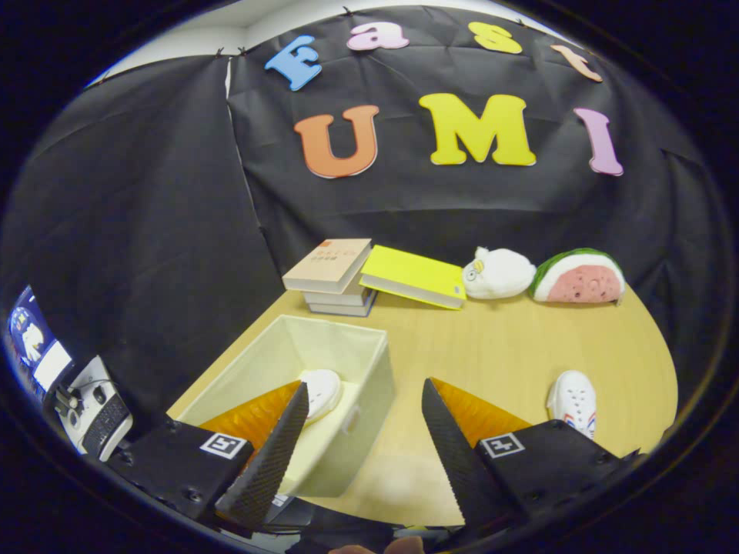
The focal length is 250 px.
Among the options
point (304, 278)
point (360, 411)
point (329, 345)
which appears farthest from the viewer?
point (304, 278)

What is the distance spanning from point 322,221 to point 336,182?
0.622ft

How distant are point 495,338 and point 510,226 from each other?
1.656ft

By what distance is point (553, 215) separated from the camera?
26.24 inches

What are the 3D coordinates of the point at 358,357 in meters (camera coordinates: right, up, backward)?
(-0.018, -0.146, -0.375)

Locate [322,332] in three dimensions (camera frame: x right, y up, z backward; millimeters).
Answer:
(-75, -100, -381)

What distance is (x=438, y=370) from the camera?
1.379 feet

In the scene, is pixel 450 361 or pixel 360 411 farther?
pixel 450 361

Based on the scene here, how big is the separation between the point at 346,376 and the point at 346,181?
748 millimetres

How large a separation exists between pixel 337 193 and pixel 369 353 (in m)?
0.726

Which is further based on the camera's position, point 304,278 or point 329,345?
point 304,278

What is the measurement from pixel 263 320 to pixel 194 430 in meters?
0.631

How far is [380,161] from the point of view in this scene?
30.59 inches

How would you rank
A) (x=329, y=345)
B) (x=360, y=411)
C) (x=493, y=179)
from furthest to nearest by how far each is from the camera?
(x=493, y=179), (x=329, y=345), (x=360, y=411)

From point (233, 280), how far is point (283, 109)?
0.853 m

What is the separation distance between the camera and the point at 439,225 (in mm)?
828

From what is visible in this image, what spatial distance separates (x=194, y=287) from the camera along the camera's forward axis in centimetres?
76.6

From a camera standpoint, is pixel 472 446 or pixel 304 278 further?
pixel 304 278

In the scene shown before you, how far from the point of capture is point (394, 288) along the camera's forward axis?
588 mm

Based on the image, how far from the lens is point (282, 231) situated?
1.035 meters

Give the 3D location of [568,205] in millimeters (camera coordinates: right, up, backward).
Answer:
(700, 296, -621)

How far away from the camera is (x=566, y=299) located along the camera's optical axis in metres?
0.484

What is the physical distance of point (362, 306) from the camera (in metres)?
0.597
